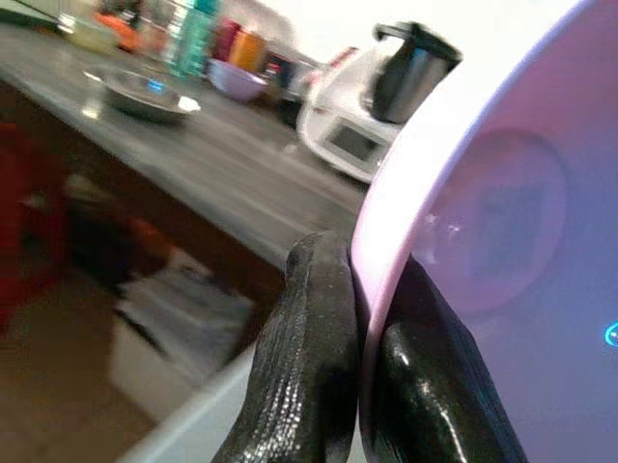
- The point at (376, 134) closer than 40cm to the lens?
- no
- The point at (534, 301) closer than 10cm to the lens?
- no
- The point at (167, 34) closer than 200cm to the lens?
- yes
